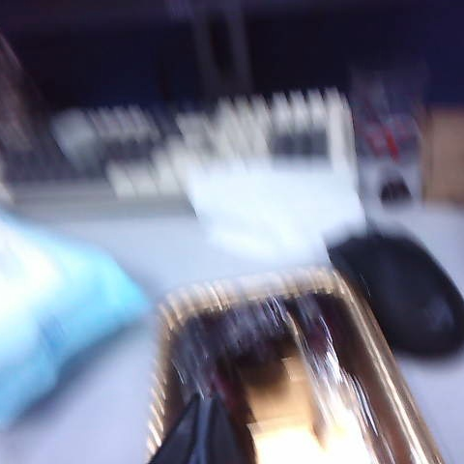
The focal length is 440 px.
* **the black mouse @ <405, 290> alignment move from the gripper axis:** right by 4.1in and down by 3.6in
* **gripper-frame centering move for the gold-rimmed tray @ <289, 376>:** right by 1.3in and down by 5.3in
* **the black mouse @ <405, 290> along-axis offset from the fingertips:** 6.0in
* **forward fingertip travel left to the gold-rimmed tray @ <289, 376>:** 4.7in
